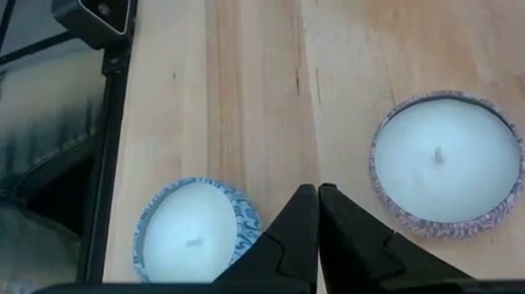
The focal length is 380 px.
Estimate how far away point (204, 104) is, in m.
0.25
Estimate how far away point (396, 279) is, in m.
0.06
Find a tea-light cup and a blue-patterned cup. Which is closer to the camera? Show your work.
Tea-light cup: at (448, 162), depth ~ 15.7 cm
Blue-patterned cup: at (156, 217), depth ~ 19.3 cm
Compare the depths: 15.7 < 19.3
Closer to the camera: tea-light cup
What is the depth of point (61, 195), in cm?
68.1
